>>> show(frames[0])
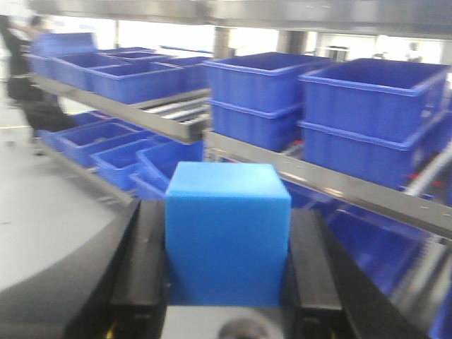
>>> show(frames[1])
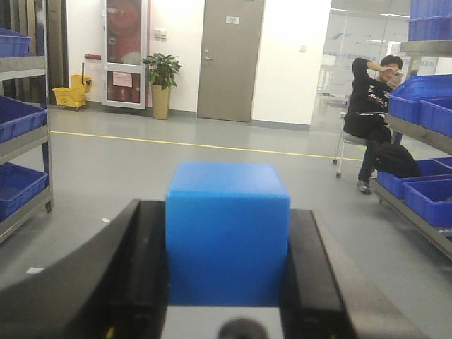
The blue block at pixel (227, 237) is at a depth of 3.6 inches.
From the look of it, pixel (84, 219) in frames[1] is 87.4 inches from the camera.
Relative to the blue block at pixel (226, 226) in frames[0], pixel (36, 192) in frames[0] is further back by 97.3 inches.
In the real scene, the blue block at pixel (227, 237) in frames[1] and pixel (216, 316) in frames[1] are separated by 62.1 inches, point to point.
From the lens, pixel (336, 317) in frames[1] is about 2.8 inches away.
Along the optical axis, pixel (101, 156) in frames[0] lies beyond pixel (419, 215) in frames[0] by 48.5 inches.
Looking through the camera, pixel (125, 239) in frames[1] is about 3.5 inches away.
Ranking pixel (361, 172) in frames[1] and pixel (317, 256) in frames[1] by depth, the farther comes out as pixel (361, 172) in frames[1].
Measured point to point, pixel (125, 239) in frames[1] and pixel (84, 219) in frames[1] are 91.3 inches apart.
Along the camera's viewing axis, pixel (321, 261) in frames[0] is 3.6 inches out.
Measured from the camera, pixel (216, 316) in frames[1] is 59.8 inches away.
